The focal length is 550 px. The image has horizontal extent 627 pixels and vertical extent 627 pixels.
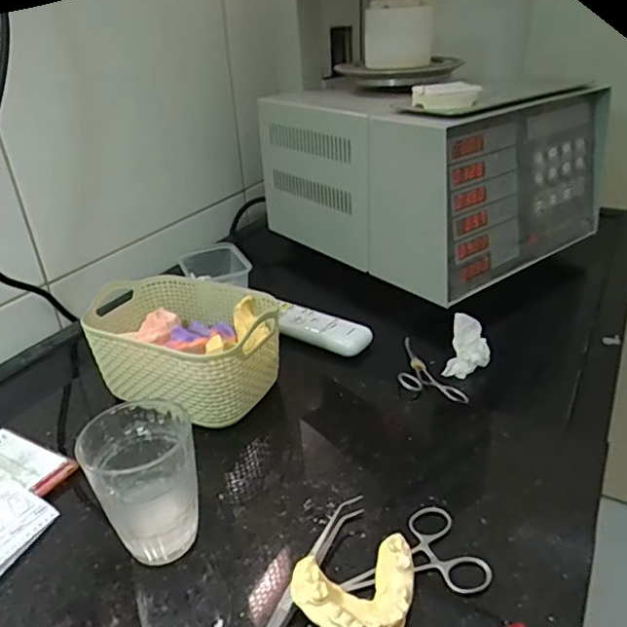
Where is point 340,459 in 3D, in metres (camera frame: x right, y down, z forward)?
(0.021, 0.115, 0.433)

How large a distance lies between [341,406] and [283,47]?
582 mm

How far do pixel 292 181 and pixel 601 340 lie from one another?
443 millimetres

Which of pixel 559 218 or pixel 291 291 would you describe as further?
pixel 291 291

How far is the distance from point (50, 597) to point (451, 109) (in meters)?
0.547

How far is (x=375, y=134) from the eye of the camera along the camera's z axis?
60.8 centimetres

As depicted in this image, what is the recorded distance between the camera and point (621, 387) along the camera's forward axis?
3.825 feet

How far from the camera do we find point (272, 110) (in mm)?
755

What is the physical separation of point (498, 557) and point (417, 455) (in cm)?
10.0

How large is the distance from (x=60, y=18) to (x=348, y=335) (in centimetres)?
46.6

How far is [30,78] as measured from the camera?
0.588 metres

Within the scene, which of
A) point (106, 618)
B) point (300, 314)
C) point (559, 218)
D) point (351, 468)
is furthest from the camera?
point (559, 218)

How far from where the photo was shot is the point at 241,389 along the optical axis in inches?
18.12

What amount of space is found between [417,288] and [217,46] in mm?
522

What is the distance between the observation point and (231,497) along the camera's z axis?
405 millimetres

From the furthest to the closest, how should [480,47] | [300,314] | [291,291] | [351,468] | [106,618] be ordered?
[480,47]
[291,291]
[300,314]
[351,468]
[106,618]

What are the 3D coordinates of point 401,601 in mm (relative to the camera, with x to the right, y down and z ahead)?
(50, 162, 308)

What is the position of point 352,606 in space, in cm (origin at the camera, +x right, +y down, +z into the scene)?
(2.3, 16.9, 31.6)

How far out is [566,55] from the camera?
88.1 cm

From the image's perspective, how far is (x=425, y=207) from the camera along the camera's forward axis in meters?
0.590

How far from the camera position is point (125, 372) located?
48.6 centimetres

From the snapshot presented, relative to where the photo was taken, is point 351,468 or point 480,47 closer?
point 351,468

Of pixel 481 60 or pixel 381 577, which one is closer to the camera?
pixel 381 577
